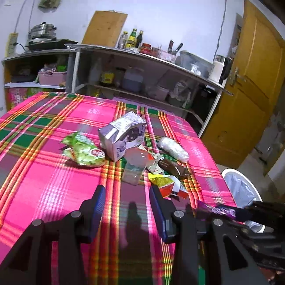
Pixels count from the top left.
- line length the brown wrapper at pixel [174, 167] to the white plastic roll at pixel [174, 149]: 2.0 inches
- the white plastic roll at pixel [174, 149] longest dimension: 2.9 inches
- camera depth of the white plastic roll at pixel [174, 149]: 10.3 inches
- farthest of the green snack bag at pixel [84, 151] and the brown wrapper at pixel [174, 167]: The brown wrapper
